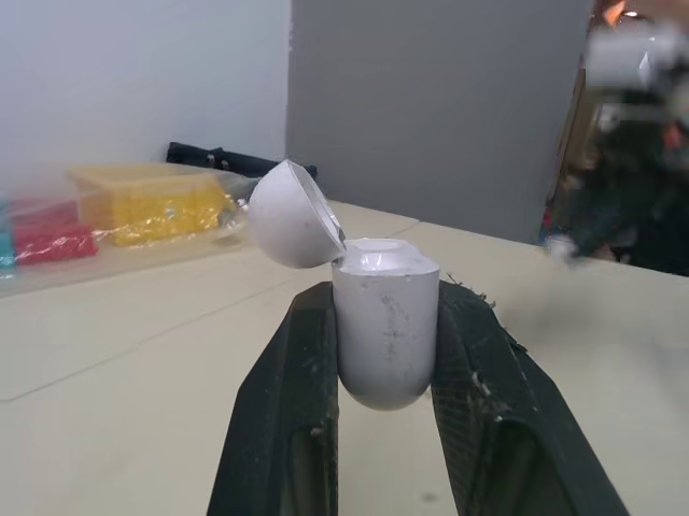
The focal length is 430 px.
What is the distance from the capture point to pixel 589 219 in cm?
24.4

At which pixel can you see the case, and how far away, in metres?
(384, 324), 0.075 metres

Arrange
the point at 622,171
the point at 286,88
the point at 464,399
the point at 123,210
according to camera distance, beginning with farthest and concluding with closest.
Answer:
the point at 286,88 > the point at 123,210 > the point at 622,171 > the point at 464,399

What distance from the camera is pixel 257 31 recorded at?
32.66 inches

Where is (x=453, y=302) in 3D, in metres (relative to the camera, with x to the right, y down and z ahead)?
(0.021, 0.008, 0.079)

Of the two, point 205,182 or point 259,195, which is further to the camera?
point 205,182

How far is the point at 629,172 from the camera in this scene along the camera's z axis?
239 mm

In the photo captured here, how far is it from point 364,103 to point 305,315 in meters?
0.831

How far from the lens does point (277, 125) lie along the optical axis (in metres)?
0.923

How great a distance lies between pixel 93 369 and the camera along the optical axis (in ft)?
0.875

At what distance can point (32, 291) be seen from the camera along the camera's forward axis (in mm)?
367

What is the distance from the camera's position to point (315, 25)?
848mm

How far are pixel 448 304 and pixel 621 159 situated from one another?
0.224 metres

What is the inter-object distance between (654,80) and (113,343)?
0.371 meters

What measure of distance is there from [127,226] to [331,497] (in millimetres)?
492

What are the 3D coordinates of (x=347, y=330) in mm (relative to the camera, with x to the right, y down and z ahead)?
(0, 13, 78)

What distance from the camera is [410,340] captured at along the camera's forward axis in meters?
0.076

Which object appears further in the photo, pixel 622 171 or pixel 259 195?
pixel 622 171
